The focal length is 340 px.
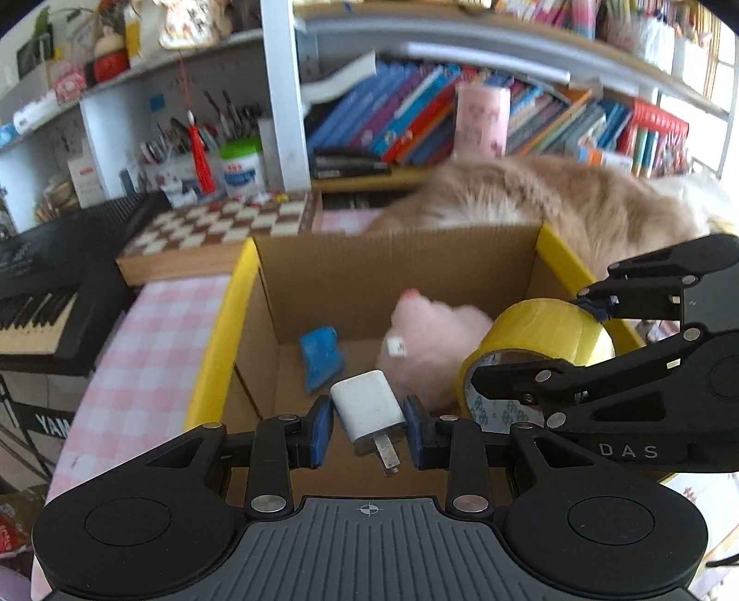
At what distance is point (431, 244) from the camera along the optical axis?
250 millimetres

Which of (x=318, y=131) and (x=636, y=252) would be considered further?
(x=318, y=131)

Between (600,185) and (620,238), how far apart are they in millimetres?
79

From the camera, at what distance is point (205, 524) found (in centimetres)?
5.0

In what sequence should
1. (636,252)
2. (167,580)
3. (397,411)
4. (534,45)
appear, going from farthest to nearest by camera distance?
1. (534,45)
2. (636,252)
3. (397,411)
4. (167,580)

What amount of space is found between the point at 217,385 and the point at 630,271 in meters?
0.211

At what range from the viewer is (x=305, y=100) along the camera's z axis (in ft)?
1.407

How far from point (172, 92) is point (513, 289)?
2.700ft

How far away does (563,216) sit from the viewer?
34.5 centimetres

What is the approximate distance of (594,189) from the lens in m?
0.365

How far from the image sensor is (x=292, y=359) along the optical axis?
0.297 m

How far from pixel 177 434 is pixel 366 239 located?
0.723 feet

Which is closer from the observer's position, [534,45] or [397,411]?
[397,411]

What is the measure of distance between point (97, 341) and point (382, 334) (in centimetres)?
35.4

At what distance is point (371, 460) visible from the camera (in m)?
0.231

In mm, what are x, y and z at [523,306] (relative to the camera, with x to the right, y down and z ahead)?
(74, -6, 157)

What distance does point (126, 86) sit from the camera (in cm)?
47.1

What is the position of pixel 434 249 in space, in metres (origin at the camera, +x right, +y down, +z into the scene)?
(0.047, -0.051, 0.252)

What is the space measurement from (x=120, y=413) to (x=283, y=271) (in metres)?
0.211

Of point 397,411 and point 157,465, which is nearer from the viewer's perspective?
point 157,465

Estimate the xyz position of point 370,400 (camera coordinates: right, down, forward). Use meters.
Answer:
(0.000, 0.033, 0.134)

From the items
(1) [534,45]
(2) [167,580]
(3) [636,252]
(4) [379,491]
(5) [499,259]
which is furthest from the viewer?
(1) [534,45]

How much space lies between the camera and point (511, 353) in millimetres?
143
